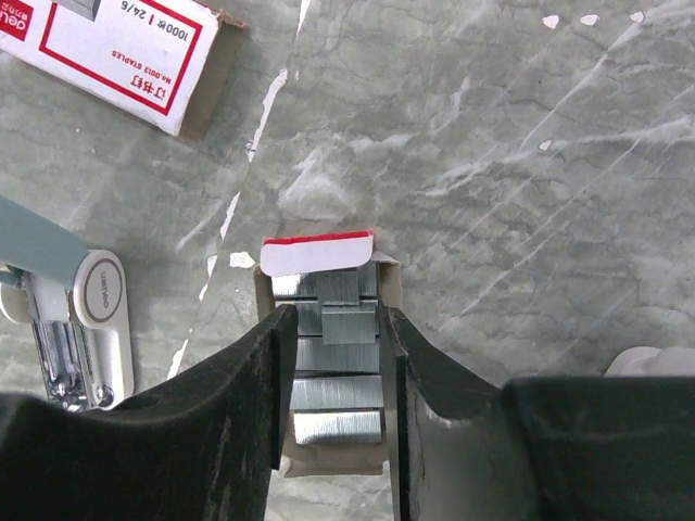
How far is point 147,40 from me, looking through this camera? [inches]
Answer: 5.2in.
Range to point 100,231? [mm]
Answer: It's 165mm away.
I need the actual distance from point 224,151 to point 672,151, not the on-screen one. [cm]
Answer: Looks like 14.0cm.
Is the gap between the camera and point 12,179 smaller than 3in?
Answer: Nope
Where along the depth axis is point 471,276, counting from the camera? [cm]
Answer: It's roughly 15.7cm from the lens.
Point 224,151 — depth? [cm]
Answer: Roughly 15.4cm from the viewpoint.
